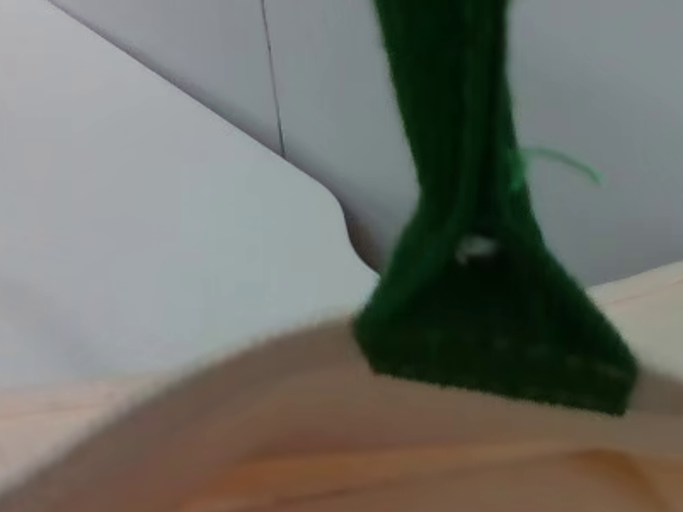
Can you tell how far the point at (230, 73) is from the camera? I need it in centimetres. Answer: Roughly 52.4 cm from the viewpoint.
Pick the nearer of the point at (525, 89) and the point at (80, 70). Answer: Pretty sure it's the point at (525, 89).
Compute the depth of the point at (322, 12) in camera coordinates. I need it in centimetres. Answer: It's about 43.6 cm away.
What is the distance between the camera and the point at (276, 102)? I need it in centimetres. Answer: It's about 50.1 cm away.
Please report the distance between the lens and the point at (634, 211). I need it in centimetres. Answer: Depth: 35.8 cm.
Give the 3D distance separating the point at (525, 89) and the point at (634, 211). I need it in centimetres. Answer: Approximately 6.0 cm.
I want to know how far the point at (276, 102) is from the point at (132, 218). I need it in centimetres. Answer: My estimate is 8.8 cm.
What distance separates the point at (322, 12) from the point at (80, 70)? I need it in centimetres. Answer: ~20.5 cm
